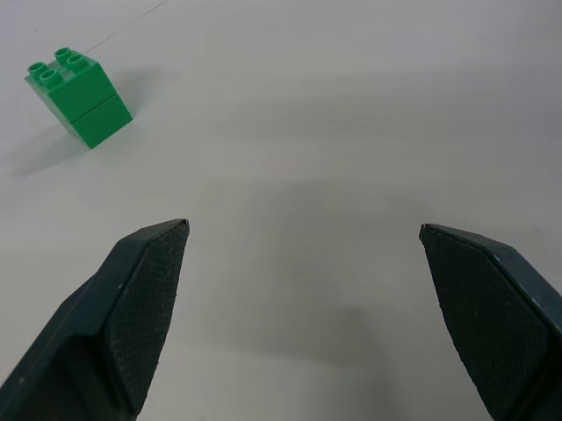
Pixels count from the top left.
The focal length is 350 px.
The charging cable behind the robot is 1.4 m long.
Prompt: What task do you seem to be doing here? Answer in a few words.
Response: Probably picking up a toy block

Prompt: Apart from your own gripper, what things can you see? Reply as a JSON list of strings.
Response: ["green toy block with studs", "pale grey surface"]

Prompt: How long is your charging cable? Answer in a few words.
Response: 1.4 m

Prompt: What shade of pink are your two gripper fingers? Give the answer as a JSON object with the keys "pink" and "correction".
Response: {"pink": false, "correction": "The gripper fingers are not pink; they are black."}

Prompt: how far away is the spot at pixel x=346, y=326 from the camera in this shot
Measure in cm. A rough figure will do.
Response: 11 centimeters

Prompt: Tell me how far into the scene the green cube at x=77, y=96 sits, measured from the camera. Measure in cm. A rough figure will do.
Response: 20 centimeters

